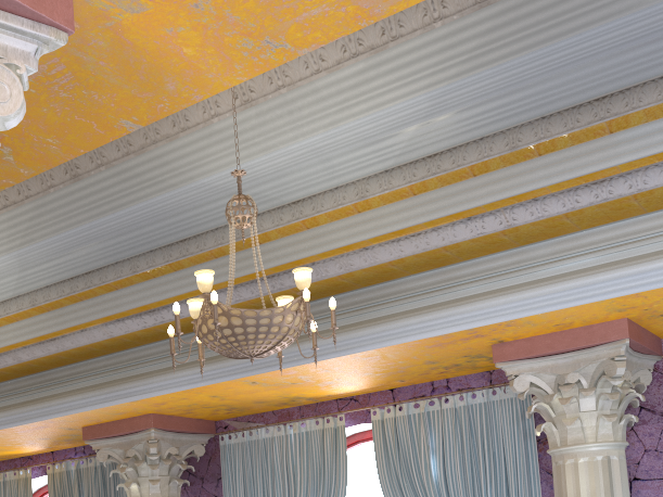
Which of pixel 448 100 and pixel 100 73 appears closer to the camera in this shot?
pixel 100 73

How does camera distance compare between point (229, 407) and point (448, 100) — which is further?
point (229, 407)

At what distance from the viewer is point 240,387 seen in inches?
336

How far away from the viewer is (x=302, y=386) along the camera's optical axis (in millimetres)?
8741

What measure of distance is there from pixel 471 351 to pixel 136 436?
3.85 metres

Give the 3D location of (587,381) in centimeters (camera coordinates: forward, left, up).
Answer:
(741, -200, -103)

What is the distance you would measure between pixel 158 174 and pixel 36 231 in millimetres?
1422

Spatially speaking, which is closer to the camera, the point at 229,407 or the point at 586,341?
the point at 586,341

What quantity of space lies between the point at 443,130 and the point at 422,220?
0.60 m

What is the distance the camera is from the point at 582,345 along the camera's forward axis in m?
7.29

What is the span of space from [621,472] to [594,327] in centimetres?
118

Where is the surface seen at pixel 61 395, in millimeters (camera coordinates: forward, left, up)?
(9146, 2702, -1414)

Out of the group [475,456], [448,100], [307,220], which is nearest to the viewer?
[448,100]

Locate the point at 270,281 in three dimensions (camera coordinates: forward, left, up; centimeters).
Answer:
(761, 48, -26)

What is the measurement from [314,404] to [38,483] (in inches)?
184

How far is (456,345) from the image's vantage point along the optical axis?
758cm

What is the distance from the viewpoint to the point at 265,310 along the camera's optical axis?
5.36 meters

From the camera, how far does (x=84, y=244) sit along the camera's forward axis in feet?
26.4

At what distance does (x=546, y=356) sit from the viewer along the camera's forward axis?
24.8 feet

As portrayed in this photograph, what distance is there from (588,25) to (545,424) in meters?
3.09

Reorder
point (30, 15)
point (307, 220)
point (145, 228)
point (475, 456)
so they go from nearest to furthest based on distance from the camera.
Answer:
point (30, 15) < point (307, 220) < point (145, 228) < point (475, 456)

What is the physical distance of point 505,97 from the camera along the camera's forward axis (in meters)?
6.31

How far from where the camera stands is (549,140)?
20.5 ft
